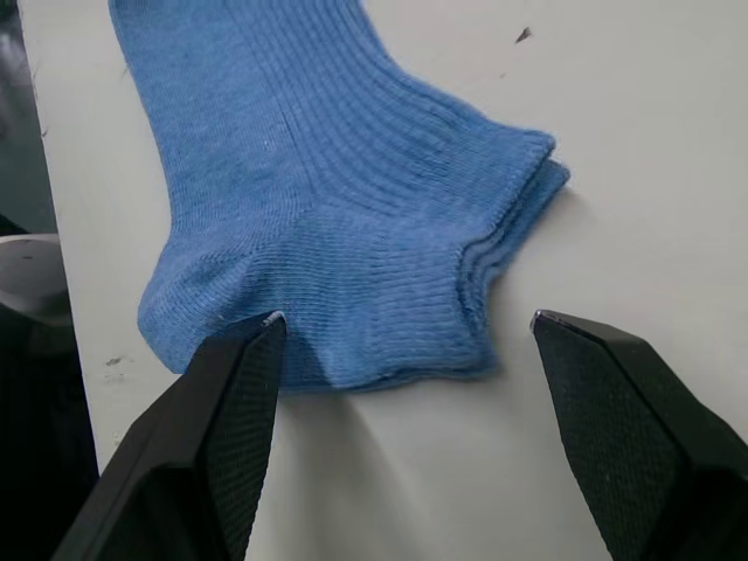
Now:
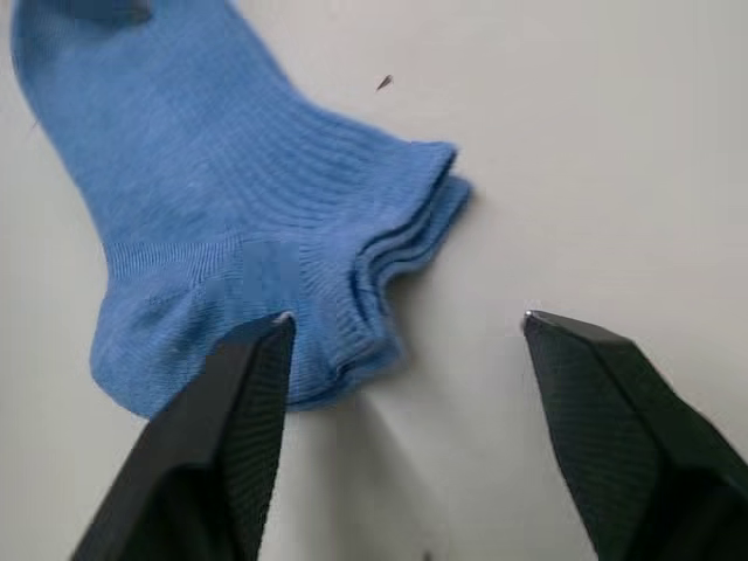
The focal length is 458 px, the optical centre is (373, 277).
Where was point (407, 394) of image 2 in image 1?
hidden
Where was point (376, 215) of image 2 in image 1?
moved
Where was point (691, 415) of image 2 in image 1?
on the gripper
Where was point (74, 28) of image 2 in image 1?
out of view
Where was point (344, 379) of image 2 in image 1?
moved
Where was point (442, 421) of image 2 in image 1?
hidden
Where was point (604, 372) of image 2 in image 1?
on the gripper
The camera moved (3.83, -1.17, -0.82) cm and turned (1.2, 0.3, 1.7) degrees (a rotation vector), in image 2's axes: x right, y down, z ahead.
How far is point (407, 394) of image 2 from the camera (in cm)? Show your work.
In image 1: hidden, so can't triangulate
Depth by eye: about 10.8 cm
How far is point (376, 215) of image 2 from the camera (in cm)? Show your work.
In image 1: it moved, so can't triangulate
Depth by eye: about 11.4 cm
